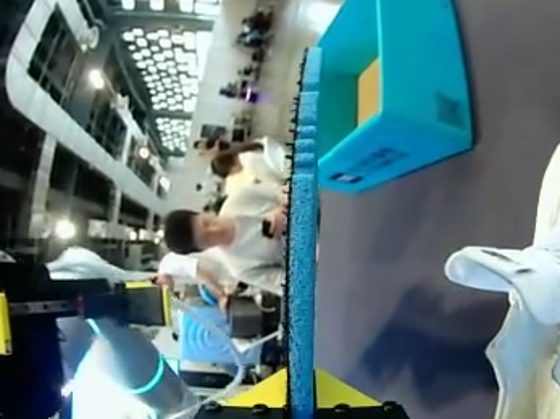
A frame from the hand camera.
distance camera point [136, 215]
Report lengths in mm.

7485

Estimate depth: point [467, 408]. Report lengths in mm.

309

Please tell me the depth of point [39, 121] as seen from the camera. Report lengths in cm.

485.8

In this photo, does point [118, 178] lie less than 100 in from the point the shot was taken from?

no

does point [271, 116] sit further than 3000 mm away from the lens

yes

